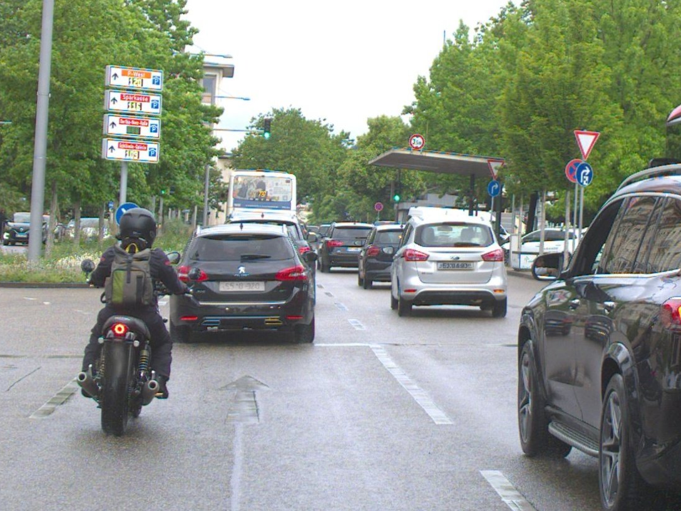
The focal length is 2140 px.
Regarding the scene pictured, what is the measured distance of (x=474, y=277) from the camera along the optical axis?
3257 centimetres

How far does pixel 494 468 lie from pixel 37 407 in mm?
4762

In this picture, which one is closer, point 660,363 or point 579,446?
point 660,363

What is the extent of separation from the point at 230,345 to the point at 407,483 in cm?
1316

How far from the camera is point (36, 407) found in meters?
16.9

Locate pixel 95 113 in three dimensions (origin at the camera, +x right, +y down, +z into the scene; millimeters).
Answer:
(-5963, -3446, 52107)

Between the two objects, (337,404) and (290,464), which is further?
(337,404)

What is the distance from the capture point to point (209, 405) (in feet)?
57.3

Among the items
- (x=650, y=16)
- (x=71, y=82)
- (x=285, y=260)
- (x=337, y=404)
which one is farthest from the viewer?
(x=650, y=16)

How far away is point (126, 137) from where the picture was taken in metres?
49.7

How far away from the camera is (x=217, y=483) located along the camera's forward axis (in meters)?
12.3

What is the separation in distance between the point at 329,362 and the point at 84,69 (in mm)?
30978

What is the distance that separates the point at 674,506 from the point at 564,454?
3297 mm

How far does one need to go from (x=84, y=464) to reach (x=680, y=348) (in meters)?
4.93

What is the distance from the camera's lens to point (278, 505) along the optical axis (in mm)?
11369

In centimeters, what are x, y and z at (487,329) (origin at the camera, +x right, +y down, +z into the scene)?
(201, 100, 2944)

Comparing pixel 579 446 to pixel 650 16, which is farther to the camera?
pixel 650 16

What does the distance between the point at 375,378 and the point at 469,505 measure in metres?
9.06

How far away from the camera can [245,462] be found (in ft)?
44.3

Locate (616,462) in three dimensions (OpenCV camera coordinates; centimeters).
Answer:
(144, 108, 1125)

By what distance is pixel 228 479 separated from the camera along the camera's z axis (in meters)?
12.5

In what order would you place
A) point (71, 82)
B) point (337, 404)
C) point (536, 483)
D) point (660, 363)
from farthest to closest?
point (71, 82)
point (337, 404)
point (536, 483)
point (660, 363)

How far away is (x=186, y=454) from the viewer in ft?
45.0
